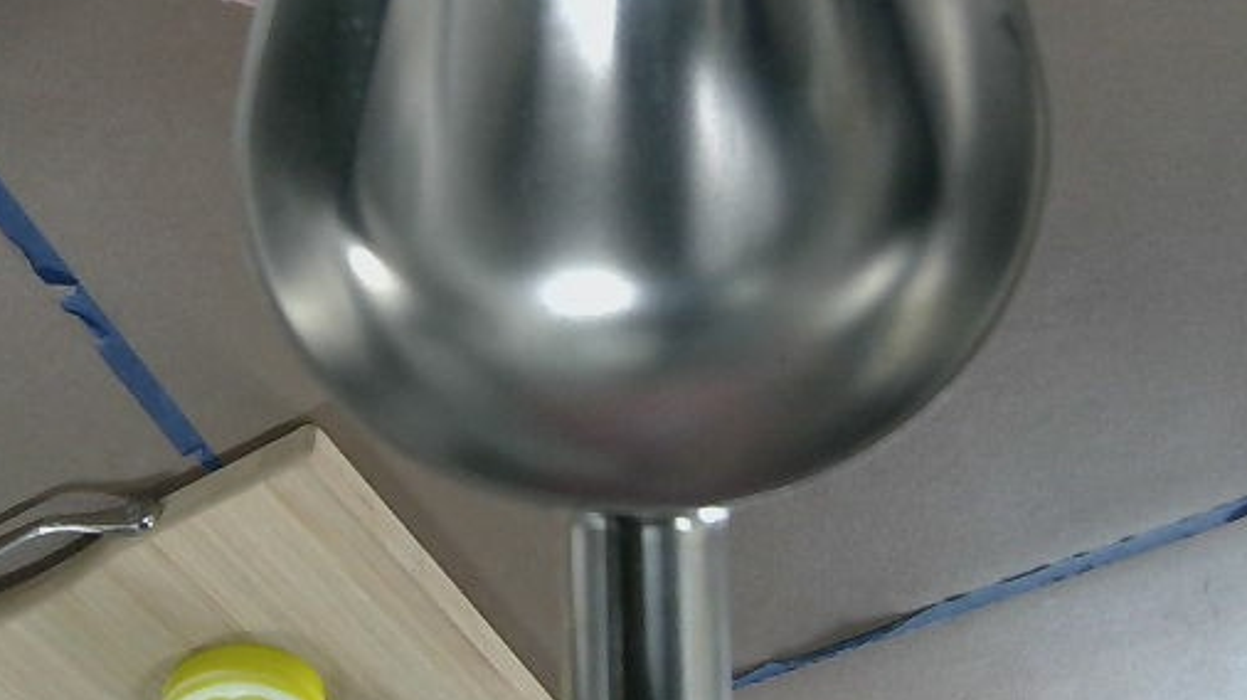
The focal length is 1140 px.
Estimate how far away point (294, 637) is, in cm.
40.7
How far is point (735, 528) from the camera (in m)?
0.42
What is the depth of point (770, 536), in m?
0.42
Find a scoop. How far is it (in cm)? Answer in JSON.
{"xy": [644, 139], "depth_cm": 10.3}
